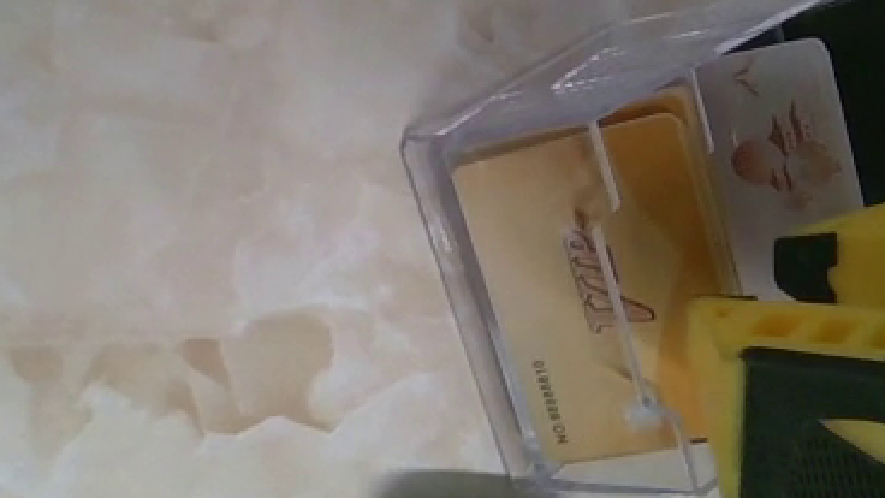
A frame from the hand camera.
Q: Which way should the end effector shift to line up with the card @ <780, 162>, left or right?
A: That's right.
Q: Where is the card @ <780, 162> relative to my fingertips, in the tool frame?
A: It's 0.116 metres to the right, 0.044 metres down and 0.142 metres forward in the gripper's frame.
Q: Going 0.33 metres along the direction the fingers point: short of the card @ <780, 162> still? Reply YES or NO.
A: NO.
